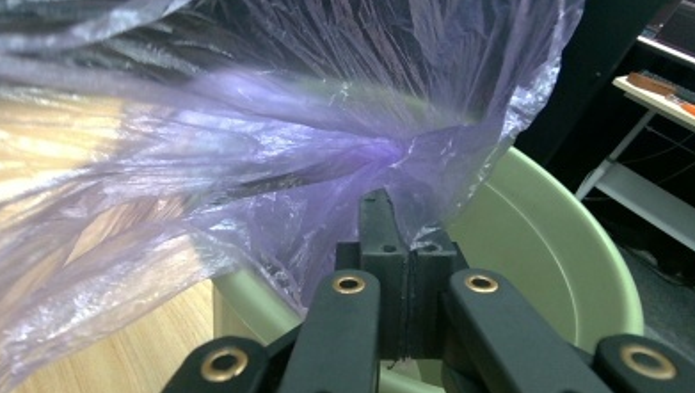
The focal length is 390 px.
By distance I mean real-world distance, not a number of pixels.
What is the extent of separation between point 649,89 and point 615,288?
4.784 feet

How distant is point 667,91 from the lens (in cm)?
126.2

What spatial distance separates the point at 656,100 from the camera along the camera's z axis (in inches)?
47.65

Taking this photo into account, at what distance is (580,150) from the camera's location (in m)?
1.738

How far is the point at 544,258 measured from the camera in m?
0.235

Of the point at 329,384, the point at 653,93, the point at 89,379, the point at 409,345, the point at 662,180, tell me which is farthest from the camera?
the point at 662,180

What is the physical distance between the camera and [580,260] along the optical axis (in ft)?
0.691

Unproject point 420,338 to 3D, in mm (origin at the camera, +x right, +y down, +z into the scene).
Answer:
(15, 29, 80)

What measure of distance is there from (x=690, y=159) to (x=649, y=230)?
1.260 ft

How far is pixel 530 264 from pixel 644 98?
1353 mm

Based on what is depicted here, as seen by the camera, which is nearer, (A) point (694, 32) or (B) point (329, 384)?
(B) point (329, 384)

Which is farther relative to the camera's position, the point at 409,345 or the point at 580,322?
the point at 580,322

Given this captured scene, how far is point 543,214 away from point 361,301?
215 millimetres

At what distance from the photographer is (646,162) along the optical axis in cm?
172.6

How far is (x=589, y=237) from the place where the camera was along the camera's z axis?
0.212m

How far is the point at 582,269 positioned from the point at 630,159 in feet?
6.460

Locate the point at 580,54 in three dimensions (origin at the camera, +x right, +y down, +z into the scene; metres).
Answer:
(0.933, -0.570, 1.503)

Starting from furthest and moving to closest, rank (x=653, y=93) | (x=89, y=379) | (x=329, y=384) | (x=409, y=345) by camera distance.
1. (x=653, y=93)
2. (x=89, y=379)
3. (x=409, y=345)
4. (x=329, y=384)

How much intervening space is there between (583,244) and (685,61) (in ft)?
5.711

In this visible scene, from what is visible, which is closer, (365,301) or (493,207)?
(365,301)

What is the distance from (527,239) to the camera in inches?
9.80

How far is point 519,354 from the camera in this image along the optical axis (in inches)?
2.03

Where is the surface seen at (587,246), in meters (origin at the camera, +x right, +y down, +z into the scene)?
(0.134, 0.028, 0.210)
